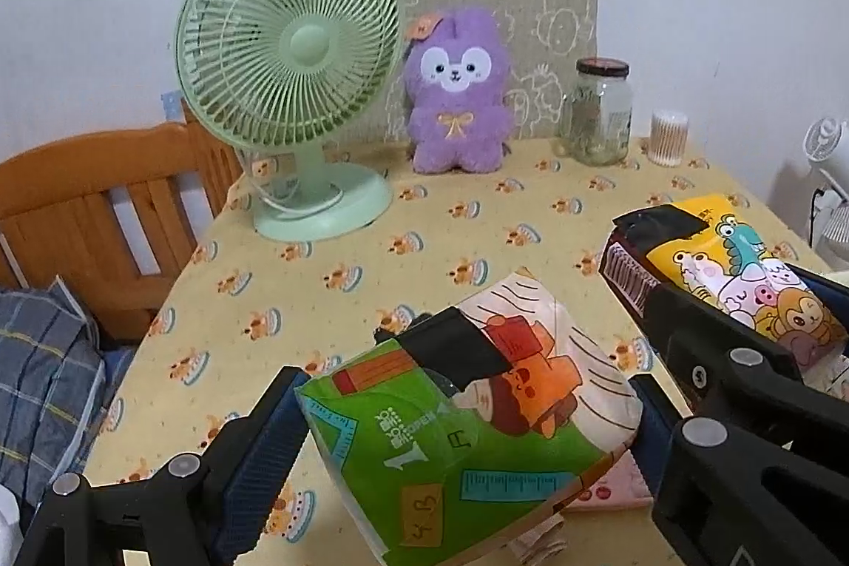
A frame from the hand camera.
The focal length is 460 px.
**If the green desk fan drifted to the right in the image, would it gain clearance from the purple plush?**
no

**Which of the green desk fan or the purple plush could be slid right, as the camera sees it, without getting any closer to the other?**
the purple plush

